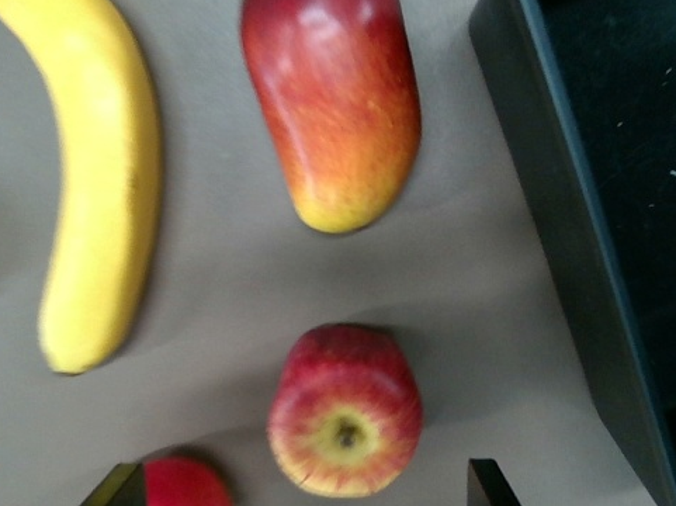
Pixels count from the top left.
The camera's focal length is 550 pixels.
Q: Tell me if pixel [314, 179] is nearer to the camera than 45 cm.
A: Yes.
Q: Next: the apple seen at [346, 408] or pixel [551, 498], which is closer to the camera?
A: apple seen at [346, 408]
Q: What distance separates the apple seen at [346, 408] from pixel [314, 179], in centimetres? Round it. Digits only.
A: 9
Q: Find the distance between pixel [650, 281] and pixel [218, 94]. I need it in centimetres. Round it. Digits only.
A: 22
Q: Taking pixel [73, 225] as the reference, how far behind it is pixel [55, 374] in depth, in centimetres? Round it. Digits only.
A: 5
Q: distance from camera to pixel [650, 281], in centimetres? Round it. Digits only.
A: 26
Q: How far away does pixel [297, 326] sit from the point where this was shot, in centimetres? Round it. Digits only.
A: 27
